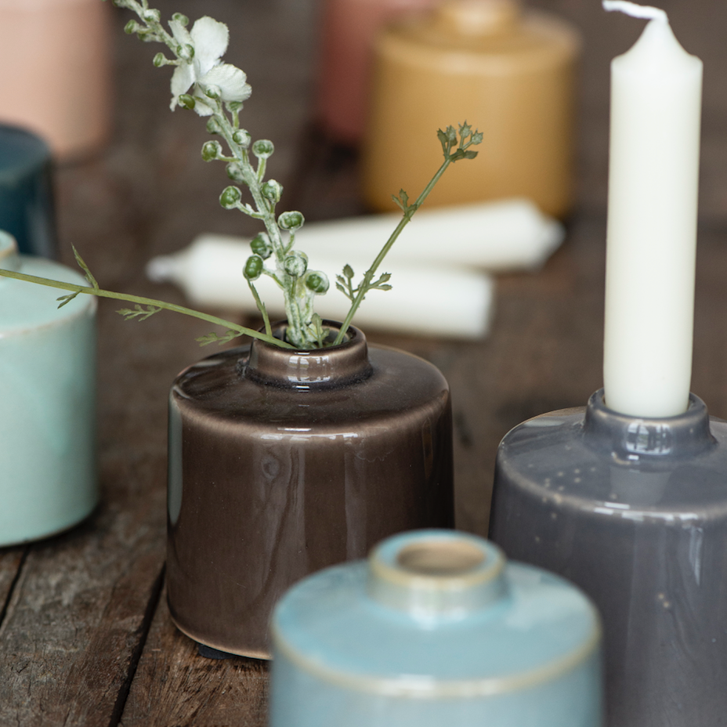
the vase rim located at <309, 362> estimated length (cm): 3.1
camera range to the vase neck opening located at <436, 574> (cm): 33.3
real length of the vase neck opening located at <436, 574> (cm): 2.6
